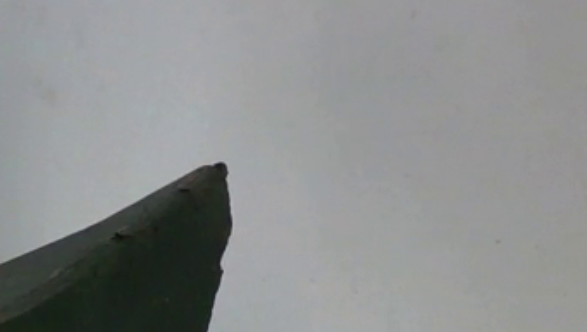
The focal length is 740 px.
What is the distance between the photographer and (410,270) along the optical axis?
345mm

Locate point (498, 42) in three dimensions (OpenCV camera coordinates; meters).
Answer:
(0.101, -0.061, 0.353)

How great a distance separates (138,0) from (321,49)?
0.292 ft

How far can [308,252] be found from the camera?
0.350 metres

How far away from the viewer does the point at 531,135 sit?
34.7 cm

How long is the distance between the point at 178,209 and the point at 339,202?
225 millimetres

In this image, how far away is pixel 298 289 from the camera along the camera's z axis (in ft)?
1.145

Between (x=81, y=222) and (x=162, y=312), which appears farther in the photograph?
(x=81, y=222)

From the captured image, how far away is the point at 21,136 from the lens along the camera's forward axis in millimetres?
366

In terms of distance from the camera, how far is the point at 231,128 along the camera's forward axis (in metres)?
0.358

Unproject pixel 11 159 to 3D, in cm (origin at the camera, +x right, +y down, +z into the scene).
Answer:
(-12.3, -0.5, 36.5)

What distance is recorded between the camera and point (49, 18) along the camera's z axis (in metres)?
0.370

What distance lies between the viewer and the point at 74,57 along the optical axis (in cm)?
36.8

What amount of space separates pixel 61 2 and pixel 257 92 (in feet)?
0.331

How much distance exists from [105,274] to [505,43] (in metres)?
0.287

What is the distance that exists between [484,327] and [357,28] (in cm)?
15.4

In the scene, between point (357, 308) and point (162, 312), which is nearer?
point (162, 312)

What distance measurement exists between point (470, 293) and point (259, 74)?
0.469 ft

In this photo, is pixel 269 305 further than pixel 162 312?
Yes

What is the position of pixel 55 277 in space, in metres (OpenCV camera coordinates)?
(-0.028, 0.013, 0.100)

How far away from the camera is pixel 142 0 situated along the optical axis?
1.208 ft
